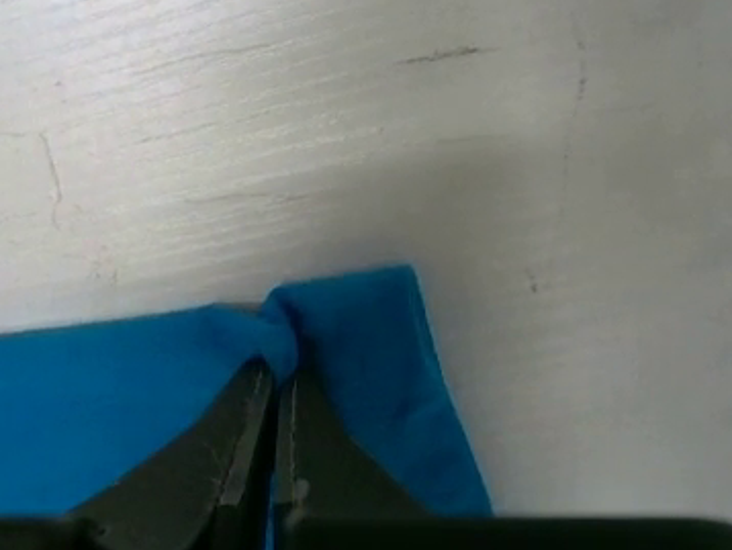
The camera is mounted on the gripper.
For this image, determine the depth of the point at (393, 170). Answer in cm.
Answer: The point at (393, 170) appears at a camera distance of 13.9 cm.
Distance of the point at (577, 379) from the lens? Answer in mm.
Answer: From the lens, the point at (577, 379) is about 154 mm away.
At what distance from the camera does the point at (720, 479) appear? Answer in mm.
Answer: Seen from the camera, the point at (720, 479) lies at a depth of 163 mm.
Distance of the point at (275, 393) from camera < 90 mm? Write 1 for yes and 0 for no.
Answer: 0
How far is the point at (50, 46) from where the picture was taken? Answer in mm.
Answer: In this image, the depth of the point at (50, 46) is roughly 130 mm.
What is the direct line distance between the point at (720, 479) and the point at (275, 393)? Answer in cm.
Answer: The actual distance between the point at (720, 479) and the point at (275, 393) is close to 9.3 cm.
